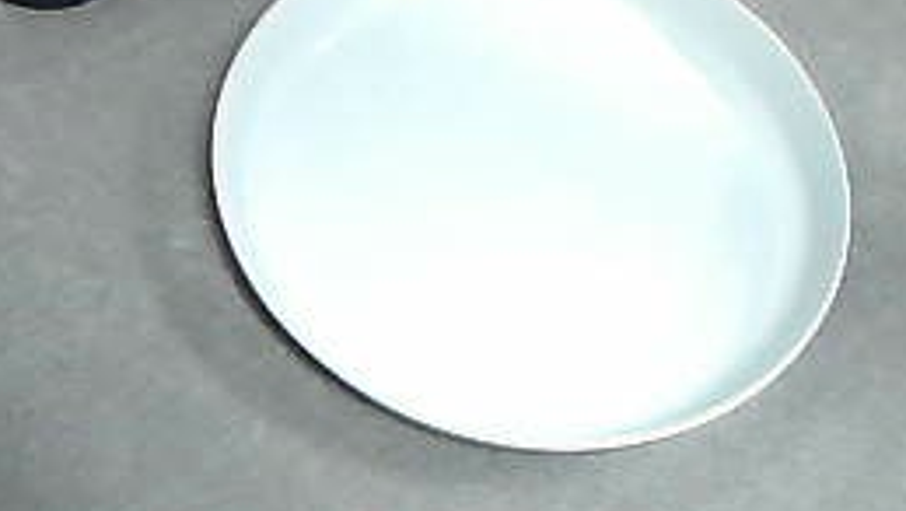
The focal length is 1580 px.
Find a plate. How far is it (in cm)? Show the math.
Position in the image: (533, 180)
Endpoints: (215, 185), (848, 185)
Size in the image = 848 − 215 = 633 px
Physical size ≈ 18.6 cm
Depth = focal length × physical size / size in the image = 1580 × 18.6 / 633 = 46.4 cm
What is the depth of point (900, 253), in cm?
48.4
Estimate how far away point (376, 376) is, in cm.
43.0
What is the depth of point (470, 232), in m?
0.460
